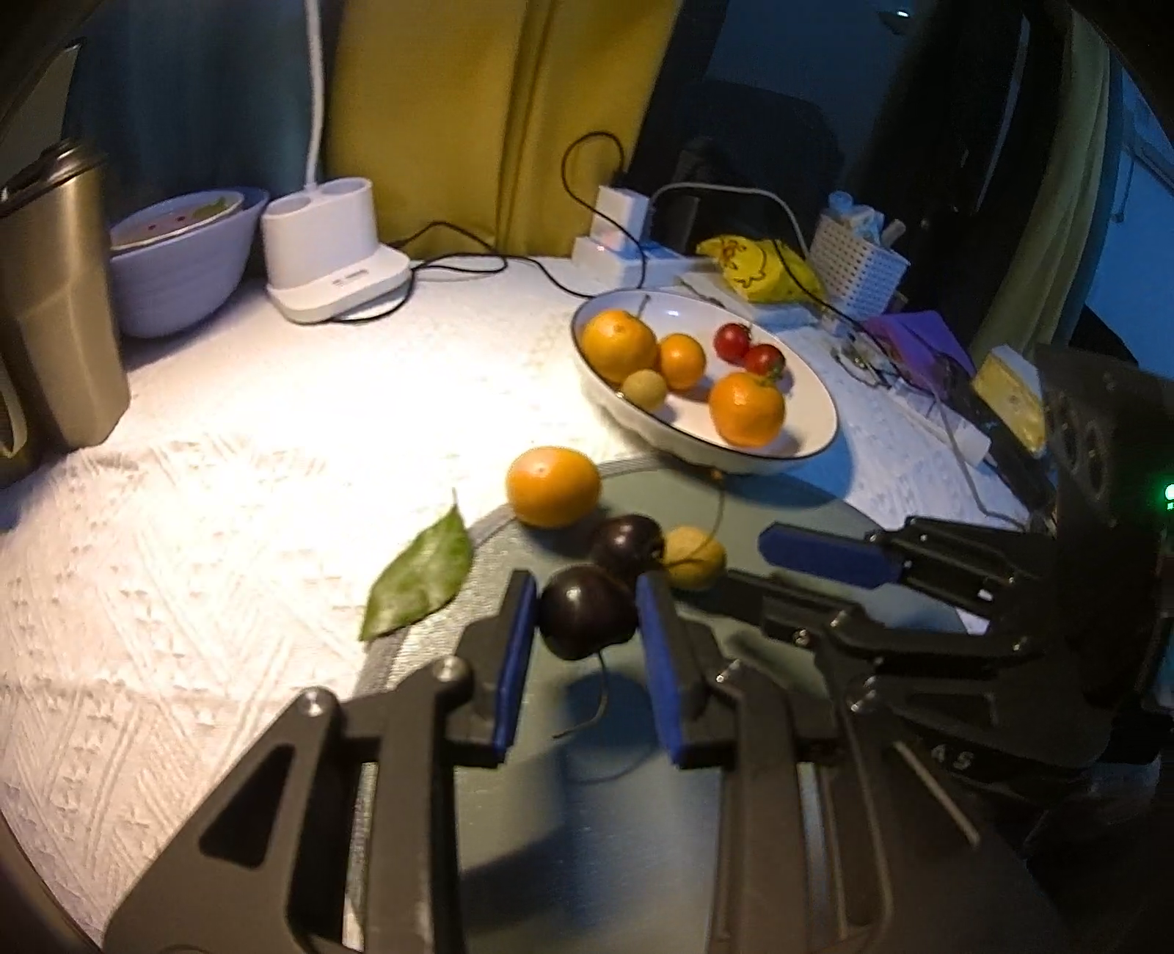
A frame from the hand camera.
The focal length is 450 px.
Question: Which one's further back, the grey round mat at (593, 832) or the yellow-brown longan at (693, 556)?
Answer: yellow-brown longan

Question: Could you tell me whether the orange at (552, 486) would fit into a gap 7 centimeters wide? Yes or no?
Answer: yes

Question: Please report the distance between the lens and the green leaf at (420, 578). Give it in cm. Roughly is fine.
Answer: 15

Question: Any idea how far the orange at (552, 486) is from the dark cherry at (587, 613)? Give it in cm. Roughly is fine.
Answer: 6

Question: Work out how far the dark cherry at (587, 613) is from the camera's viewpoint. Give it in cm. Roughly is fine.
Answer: 11

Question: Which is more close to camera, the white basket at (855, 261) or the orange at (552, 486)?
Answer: orange

